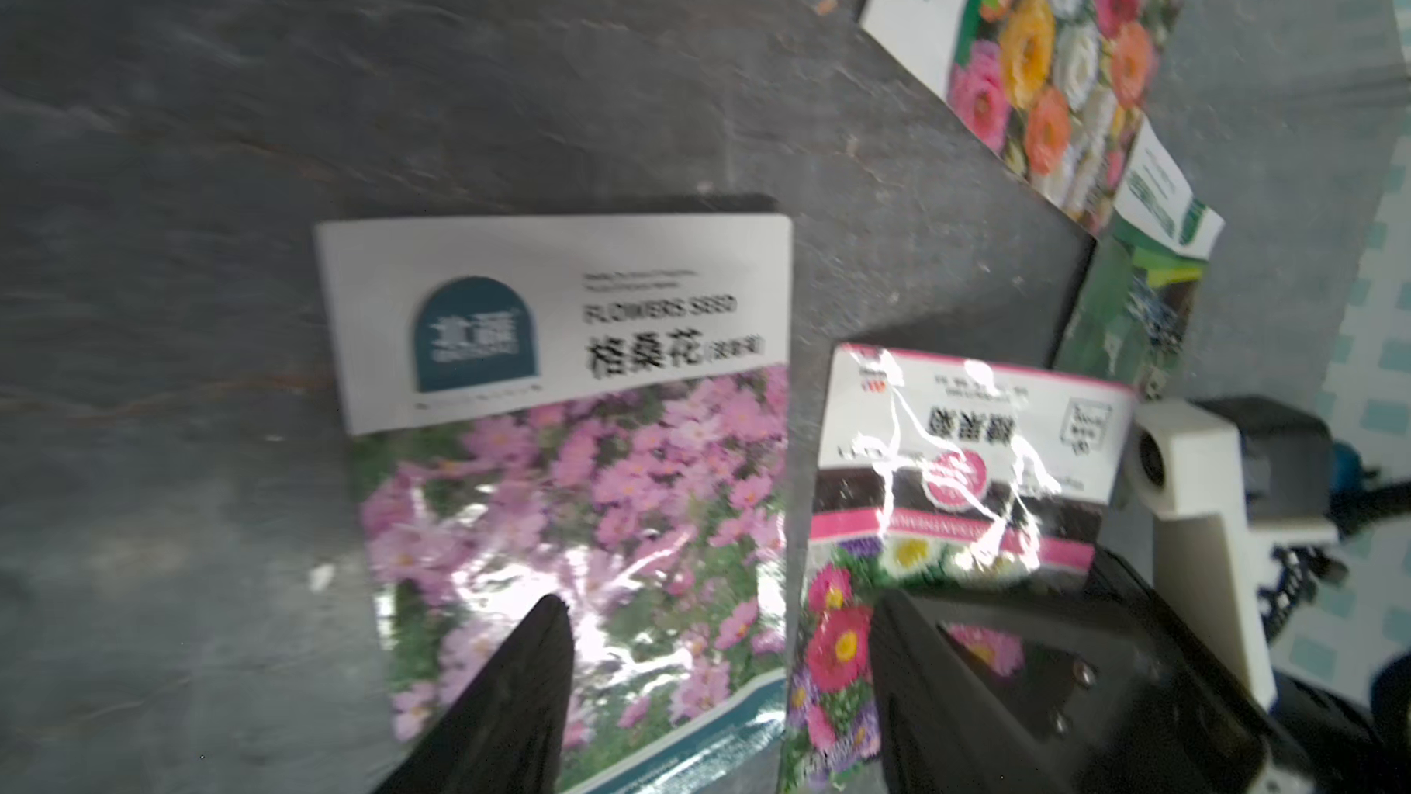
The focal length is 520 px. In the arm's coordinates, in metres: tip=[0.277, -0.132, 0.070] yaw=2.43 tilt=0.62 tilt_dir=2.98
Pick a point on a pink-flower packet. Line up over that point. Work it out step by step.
Pink-flower packet: pixel (563, 446)
Going straight down, the gripper lands at: (611, 503)
Offset right in the picture ≈ -0.012 m
Offset up in the picture ≈ 0.017 m
Picture right, in the arm's axes = (cos(yaw), sin(yaw)) = (cos(2.43), sin(2.43)) = (-0.757, 0.653)
Picture up, in the arm's axes = (-sin(yaw), cos(yaw)) = (-0.653, -0.757)
Move = offset right × picture right + offset up × picture up = -0.012 × (-0.757, 0.653) + 0.017 × (-0.653, -0.757) = (-0.002, -0.021) m
New position = tip + move = (0.277, -0.132) + (-0.002, -0.021) = (0.275, -0.153) m
Length of the move = √((-0.002)² + (-0.021)²) = 0.021 m
Lined up to begin with (within 0.02 m)? 0.021 ≥ 0.02, so no
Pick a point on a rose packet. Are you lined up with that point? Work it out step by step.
Rose packet: pixel (1038, 26)
Going straight down, the gripper lands at: (611, 503)
Offset right in the picture ≈ 0.179 m
Offset up in the picture ≈ 0.145 m
Picture right, in the arm's axes = (cos(yaw), sin(yaw)) = (cos(2.43), sin(2.43)) = (-0.757, 0.653)
Picture up, in the arm's axes = (-sin(yaw), cos(yaw)) = (-0.653, -0.757)
Move = offset right × picture right + offset up × picture up = 0.179 × (-0.757, 0.653) + 0.145 × (-0.653, -0.757) = (-0.230, 0.007) m
New position = tip + move = (0.277, -0.132) + (-0.230, 0.007) = (0.047, -0.125) m
Length of the move = √((-0.230)² + 0.007²) = 0.230 m
Lined up (within 0.02 m)? 0.230 ≥ 0.02, so no
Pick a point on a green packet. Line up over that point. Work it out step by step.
Green packet: pixel (1135, 301)
Going straight down, the gripper lands at: (611, 503)
Offset right in the picture ≈ 0.298 m
Offset up in the picture ≈ 0.036 m
Picture right, in the arm's axes = (cos(yaw), sin(yaw)) = (cos(2.43), sin(2.43)) = (-0.757, 0.653)
Picture up, in the arm's axes = (-sin(yaw), cos(yaw)) = (-0.653, -0.757)
Move = offset right × picture right + offset up × picture up = 0.298 × (-0.757, 0.653) + 0.036 × (-0.653, -0.757) = (-0.249, 0.167) m
New position = tip + move = (0.277, -0.132) + (-0.249, 0.167) = (0.028, 0.035) m
Length of the move = √((-0.249)² + 0.167²) = 0.300 m
Lined up to begin with (within 0.02 m)? 0.300 ≥ 0.02, so no
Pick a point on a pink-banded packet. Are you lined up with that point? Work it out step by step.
Pink-banded packet: pixel (934, 511)
Going straight down, the gripper lands at: (611, 503)
Offset right in the picture ≈ 0.118 m
Offset up in the picture ≈ -0.026 m
Picture right, in the arm's axes = (cos(yaw), sin(yaw)) = (cos(2.43), sin(2.43)) = (-0.757, 0.653)
Picture up, in the arm's axes = (-sin(yaw), cos(yaw)) = (-0.653, -0.757)
Move = offset right × picture right + offset up × picture up = 0.118 × (-0.757, 0.653) + (-0.026) × (-0.653, -0.757) = (-0.072, 0.097) m
New position = tip + move = (0.277, -0.132) + (-0.072, 0.097) = (0.205, -0.035) m
Length of the move = √((-0.072)² + 0.097²) = 0.121 m
Lined up (within 0.02 m)? 0.121 ≥ 0.02, so no
